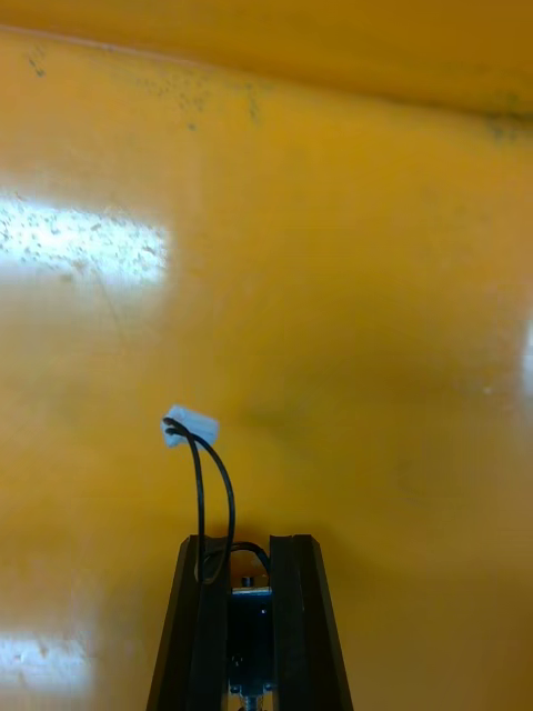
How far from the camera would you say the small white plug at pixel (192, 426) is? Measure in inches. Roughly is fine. 4
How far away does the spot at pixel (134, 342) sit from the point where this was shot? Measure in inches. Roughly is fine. 4
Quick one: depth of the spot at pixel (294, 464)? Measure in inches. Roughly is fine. 4
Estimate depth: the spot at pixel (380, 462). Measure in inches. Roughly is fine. 4
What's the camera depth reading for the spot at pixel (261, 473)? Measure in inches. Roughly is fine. 4
